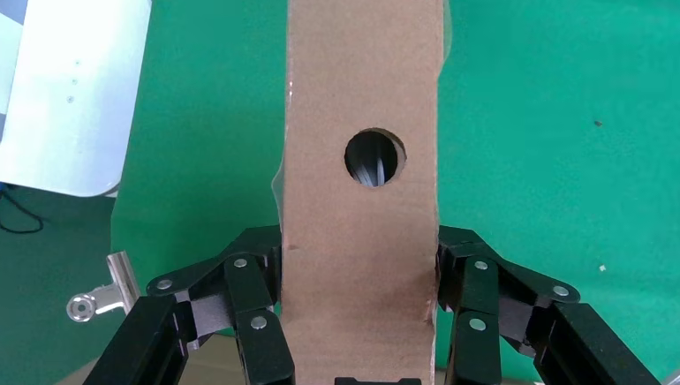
1. Estimate the distance between the camera and pixel <533, 139>. Measure in m. Just the number.
0.338
2. camera distance: pixel <525, 108> less than the point at <362, 207>? True or false?
false
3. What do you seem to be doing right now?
You seem to be gripping or handling a piece of cardboard.
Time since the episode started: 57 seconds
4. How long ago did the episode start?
57 seconds
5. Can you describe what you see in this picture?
A brown cardboard piece with a round hole sits between two black gripper fingers above a green surface, with a metal clip and a pale silvery panel off to the left.
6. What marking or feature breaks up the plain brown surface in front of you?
A round hole
